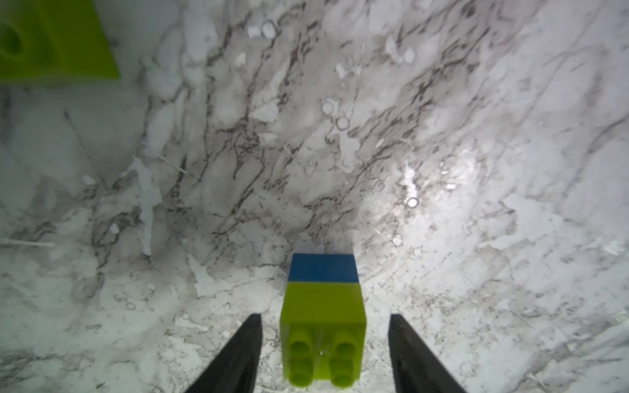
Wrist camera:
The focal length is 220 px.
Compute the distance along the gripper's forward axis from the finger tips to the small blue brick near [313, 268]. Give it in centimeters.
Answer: 1.5 cm
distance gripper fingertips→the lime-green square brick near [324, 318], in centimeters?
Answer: 2.1 cm
